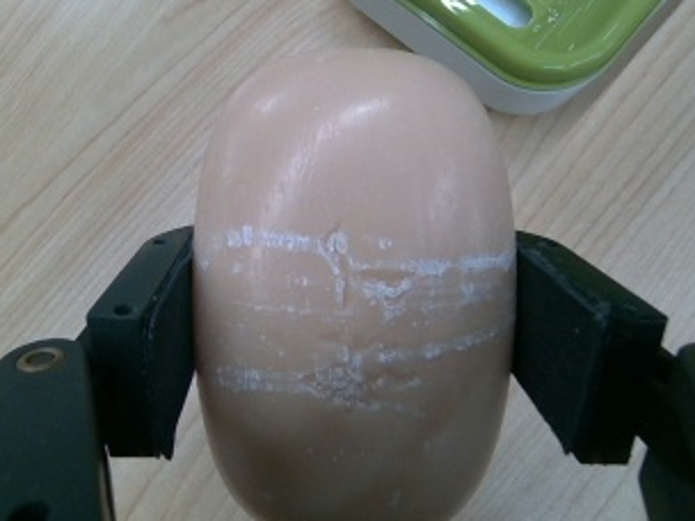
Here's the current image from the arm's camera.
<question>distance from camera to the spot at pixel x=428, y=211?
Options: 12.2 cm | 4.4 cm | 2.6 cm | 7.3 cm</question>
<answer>7.3 cm</answer>
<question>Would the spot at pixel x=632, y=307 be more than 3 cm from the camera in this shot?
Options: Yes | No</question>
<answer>Yes</answer>
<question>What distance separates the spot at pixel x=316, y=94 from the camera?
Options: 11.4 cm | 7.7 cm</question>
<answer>7.7 cm</answer>
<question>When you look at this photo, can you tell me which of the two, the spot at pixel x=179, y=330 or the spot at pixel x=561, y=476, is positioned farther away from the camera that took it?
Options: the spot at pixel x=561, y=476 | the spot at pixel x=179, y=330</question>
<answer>the spot at pixel x=561, y=476</answer>
